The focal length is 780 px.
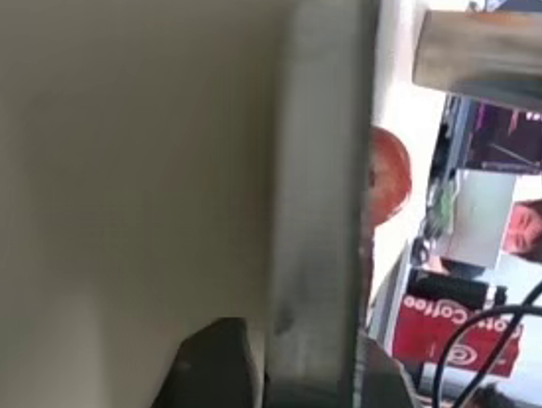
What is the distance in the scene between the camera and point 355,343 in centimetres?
6.5

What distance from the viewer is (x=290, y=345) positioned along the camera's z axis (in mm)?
69

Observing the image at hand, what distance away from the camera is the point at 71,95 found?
0.306 ft

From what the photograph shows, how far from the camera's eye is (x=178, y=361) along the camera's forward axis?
0.080 m

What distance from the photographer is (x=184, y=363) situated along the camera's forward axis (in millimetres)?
79
